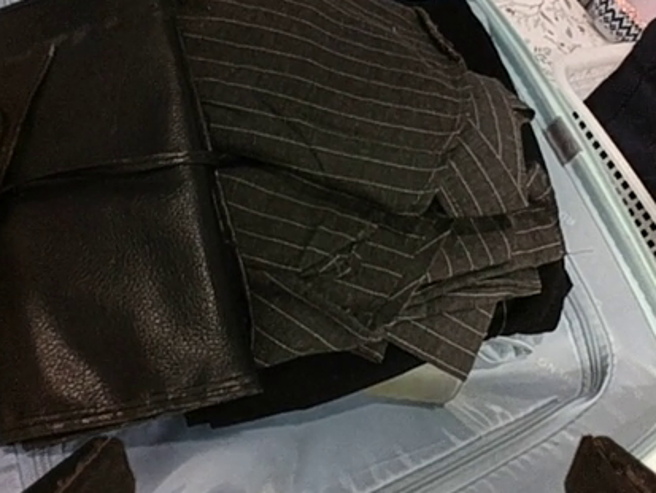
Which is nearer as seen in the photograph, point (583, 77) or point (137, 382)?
point (137, 382)

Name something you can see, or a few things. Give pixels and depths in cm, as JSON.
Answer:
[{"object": "dark pinstriped garment", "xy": [355, 143], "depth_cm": 24.5}, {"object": "black leather pouch", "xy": [84, 223], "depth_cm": 20.7}]

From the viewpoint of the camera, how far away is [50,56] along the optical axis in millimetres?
230

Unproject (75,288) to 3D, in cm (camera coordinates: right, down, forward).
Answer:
(-10.0, 1.8, 19.8)

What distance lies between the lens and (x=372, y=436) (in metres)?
0.27

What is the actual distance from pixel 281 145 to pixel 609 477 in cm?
19.8

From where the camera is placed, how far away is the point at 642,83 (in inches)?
18.80

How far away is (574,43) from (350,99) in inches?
22.02

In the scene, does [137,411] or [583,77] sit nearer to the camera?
[137,411]

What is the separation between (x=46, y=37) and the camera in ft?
0.77

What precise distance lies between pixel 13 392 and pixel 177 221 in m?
0.10

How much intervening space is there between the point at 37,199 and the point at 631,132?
49.7 centimetres

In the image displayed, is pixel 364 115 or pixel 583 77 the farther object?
pixel 583 77

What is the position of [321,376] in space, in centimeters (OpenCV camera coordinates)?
(-0.3, 6.0, 24.5)

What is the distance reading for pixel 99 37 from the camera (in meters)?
0.24

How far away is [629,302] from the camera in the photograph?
31.9cm

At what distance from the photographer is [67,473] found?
0.08 meters

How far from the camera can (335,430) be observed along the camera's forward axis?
26.5 centimetres
